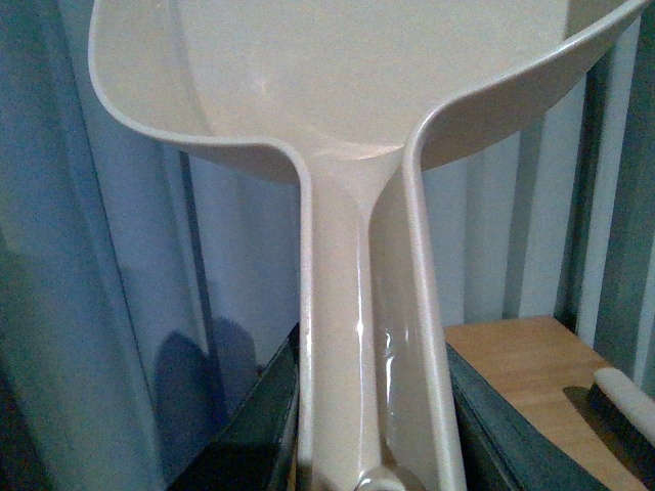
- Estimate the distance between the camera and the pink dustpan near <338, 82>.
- The image puts the pink dustpan near <338, 82> at a depth of 17.9cm.
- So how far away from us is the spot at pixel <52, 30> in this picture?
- The camera is separated from the spot at pixel <52, 30> by 55.6cm.
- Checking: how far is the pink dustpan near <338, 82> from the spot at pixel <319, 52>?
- Measured in 3D, the distance from the pink dustpan near <338, 82> to the spot at pixel <319, 52> is 1.9cm.
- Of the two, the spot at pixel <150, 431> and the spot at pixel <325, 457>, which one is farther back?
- In this photo, of the spot at pixel <150, 431> and the spot at pixel <325, 457>, the more distant one is the spot at pixel <150, 431>.
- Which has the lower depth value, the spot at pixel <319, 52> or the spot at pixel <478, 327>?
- When the spot at pixel <319, 52> and the spot at pixel <478, 327> are compared by distance to the camera, the closer is the spot at pixel <319, 52>.
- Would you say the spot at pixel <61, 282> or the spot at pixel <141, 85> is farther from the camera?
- Between the spot at pixel <61, 282> and the spot at pixel <141, 85>, the object deeper in the scene is the spot at pixel <61, 282>.
